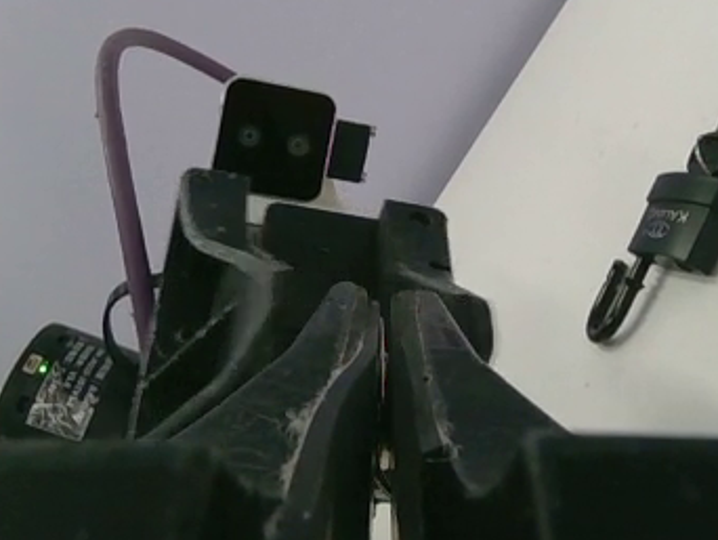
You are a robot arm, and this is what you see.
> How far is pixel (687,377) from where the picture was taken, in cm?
About 39.3 cm
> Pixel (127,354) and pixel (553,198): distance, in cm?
About 38.9 cm
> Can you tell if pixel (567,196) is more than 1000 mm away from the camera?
No
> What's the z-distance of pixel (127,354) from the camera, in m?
About 0.319 m
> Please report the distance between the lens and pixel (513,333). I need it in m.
About 0.564 m
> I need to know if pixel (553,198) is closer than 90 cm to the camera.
Yes
